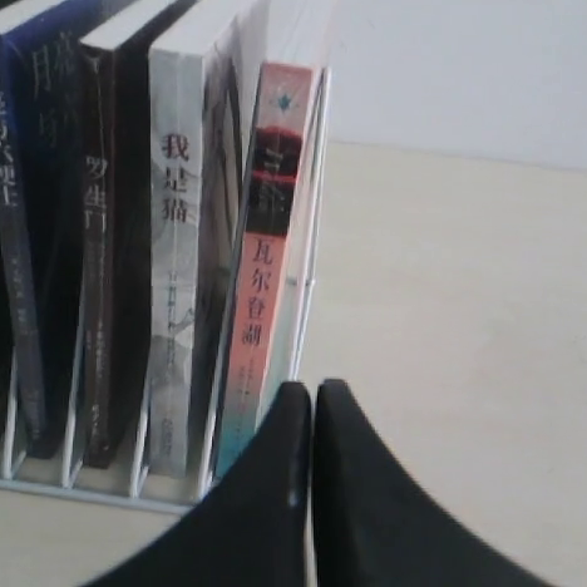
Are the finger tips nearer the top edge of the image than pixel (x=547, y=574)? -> yes
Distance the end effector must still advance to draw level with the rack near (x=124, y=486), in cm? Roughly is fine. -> 16 centimetres
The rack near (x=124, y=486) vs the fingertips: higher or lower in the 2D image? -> lower
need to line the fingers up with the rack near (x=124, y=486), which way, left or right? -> left
